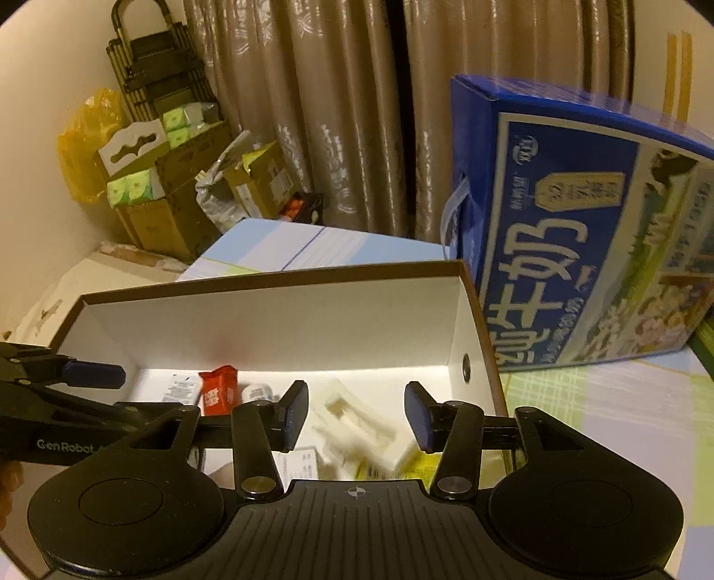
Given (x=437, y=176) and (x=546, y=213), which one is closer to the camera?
(x=546, y=213)

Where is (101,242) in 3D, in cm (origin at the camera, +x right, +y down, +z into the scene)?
(-123.1, -32.0, 124.8)

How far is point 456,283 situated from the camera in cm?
21.6

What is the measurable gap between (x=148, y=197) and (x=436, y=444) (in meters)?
1.026

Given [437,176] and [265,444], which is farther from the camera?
[437,176]

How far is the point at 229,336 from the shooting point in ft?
0.870

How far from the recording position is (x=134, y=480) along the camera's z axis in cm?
5.0

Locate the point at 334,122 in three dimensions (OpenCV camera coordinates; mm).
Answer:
(-97, -798, 1273)

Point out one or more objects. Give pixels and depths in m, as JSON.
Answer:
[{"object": "checked tablecloth", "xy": [603, 402], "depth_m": 0.234}]

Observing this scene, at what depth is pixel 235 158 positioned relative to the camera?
36.17 inches

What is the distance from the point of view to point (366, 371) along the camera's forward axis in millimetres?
292

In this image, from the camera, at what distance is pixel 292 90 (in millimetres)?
1229

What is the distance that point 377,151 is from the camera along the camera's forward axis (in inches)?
49.22

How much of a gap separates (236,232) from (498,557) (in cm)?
53.1

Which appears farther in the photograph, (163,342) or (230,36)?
(230,36)

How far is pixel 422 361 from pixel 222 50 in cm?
176.2

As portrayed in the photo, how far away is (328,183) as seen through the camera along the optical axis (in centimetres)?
155.3

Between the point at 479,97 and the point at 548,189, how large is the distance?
6.0 centimetres
